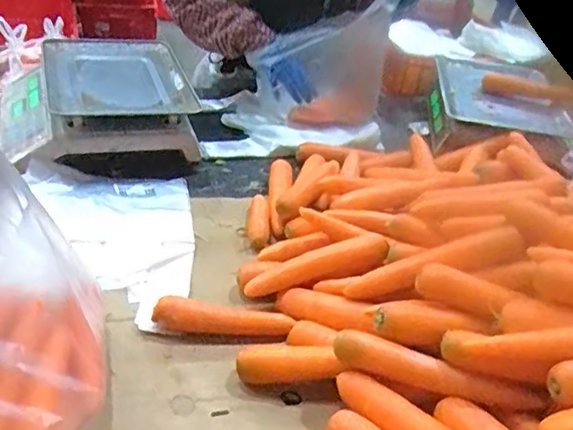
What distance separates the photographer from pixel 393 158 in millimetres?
1033

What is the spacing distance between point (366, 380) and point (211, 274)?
0.260m

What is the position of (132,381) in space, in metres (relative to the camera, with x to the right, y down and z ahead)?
(-0.162, 0.175, 0.616)

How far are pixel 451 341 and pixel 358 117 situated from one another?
67.0 cm

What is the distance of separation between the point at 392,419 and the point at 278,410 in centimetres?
12.4

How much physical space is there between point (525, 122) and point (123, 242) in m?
0.750

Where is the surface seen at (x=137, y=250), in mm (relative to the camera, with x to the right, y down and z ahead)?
(-195, 47, 765)

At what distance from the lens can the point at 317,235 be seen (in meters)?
0.805

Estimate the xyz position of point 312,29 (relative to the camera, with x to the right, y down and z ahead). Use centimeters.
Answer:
(4.7, -33.9, 108.2)

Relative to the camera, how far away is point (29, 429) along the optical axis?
45.6 centimetres

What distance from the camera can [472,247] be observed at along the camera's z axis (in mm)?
651

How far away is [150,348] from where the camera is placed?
0.651 metres

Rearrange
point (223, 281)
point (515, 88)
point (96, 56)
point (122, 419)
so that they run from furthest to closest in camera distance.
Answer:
point (515, 88), point (96, 56), point (223, 281), point (122, 419)

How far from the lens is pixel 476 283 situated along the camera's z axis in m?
0.604

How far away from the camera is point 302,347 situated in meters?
0.631

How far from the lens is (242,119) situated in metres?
1.132

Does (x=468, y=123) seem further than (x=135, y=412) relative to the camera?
Yes

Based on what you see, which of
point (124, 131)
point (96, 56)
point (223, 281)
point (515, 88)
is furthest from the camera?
point (515, 88)

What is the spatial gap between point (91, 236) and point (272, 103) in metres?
0.478

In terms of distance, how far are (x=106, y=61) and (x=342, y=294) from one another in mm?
629

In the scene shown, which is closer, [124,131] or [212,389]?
[212,389]

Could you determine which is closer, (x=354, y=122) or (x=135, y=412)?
(x=135, y=412)

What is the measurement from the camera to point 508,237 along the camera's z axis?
646mm
